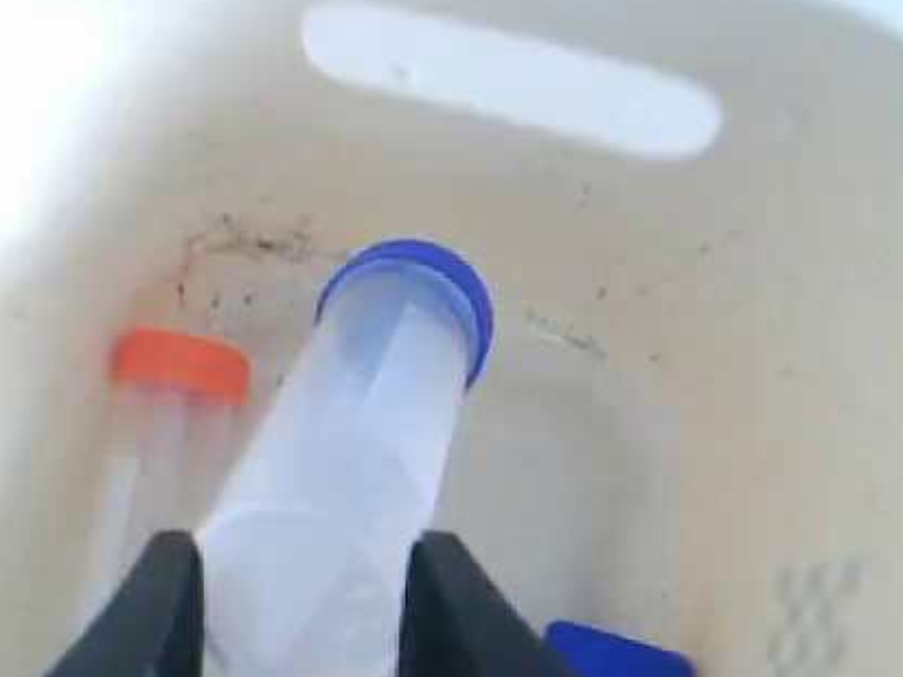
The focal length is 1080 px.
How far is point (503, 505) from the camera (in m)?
0.276
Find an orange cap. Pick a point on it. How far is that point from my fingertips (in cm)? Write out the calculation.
Where the fingertips would meet: at (303, 611), depth ≈ 12.0 cm
Orange cap: at (196, 364), depth ≈ 27.0 cm
Forward = object depth − fingertip depth = 27.0 − 12.0 = 15.0 cm
Right of the fingertips ≈ -2.7 cm
Down from the fingertips ≈ -2.2 cm
Total distance = √(forward² + right² + down²) = √(15.0² + (-2.7)² + (-2.2)²) = 15.4 cm
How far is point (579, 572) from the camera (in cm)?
27.1
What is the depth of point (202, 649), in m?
0.097
